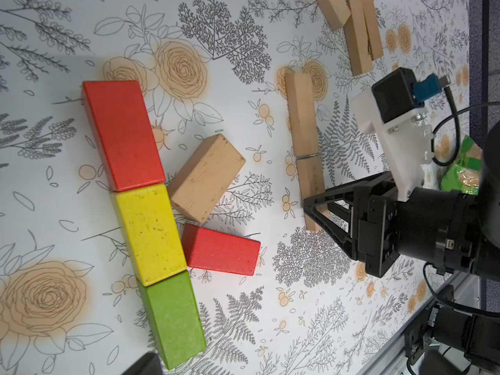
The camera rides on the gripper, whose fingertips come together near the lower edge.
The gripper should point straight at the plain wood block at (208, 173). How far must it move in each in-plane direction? 5.7 cm to the left, then 2.5 cm up
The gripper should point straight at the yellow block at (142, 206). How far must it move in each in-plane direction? 9.2 cm to the left, then 1.6 cm up
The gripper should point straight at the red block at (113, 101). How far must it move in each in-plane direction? 10.1 cm to the left, then 7.3 cm up
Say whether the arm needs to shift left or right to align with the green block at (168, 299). left
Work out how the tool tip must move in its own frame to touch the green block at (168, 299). 8.1 cm to the left, then 4.4 cm down, then 7.6 cm forward
